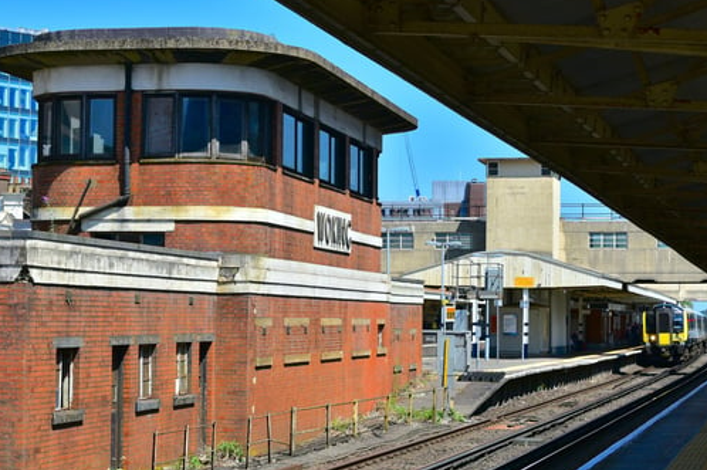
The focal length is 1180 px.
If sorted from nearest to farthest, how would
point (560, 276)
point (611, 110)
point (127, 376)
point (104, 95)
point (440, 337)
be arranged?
point (611, 110) → point (127, 376) → point (104, 95) → point (440, 337) → point (560, 276)

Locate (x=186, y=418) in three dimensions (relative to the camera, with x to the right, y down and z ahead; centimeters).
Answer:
(-296, 324, 2085)

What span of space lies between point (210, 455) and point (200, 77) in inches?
279

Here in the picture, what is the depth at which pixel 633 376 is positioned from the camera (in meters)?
55.0

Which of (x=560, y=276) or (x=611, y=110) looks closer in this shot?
(x=611, y=110)

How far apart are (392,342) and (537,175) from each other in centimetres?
4587

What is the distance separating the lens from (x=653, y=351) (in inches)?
2417

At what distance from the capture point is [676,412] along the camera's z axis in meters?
30.3

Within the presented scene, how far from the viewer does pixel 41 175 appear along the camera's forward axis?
2323cm

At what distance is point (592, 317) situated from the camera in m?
79.8

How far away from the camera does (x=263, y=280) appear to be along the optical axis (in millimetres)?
22373

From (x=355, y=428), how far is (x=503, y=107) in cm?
1261

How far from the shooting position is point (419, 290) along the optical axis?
35.6m

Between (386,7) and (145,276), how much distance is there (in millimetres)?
10706

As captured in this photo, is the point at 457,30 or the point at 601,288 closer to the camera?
the point at 457,30

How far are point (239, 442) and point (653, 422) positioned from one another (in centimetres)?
1053

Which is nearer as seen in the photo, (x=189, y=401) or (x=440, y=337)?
(x=189, y=401)

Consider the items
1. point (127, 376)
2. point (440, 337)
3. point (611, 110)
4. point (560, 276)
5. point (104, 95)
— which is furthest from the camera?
point (560, 276)

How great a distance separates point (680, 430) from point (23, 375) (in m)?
14.9

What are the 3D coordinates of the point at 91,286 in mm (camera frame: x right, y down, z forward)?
(-3927, 766, 17649)

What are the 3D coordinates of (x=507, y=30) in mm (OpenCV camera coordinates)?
(1224, -1625, 9440)

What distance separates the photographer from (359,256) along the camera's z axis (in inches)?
1144

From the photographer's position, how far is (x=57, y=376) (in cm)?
1700
